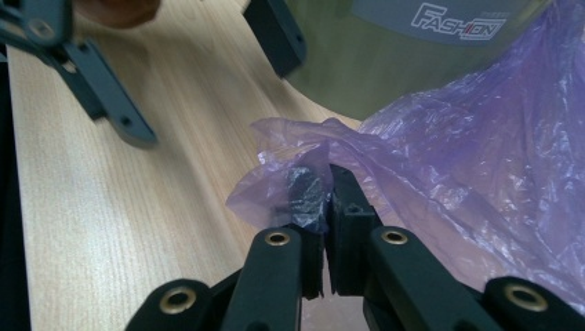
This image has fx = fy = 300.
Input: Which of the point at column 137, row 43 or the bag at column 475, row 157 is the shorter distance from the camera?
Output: The nearer one is the bag at column 475, row 157.
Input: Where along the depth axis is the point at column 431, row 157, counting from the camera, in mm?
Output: Roughly 181mm from the viewpoint.
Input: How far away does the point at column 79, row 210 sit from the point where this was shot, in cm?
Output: About 14.2cm.
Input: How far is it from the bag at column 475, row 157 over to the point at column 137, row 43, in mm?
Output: Roughly 246mm in a straight line.
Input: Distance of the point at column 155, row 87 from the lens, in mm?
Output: It's 195mm away.
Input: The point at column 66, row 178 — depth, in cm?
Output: Its depth is about 15.0cm.
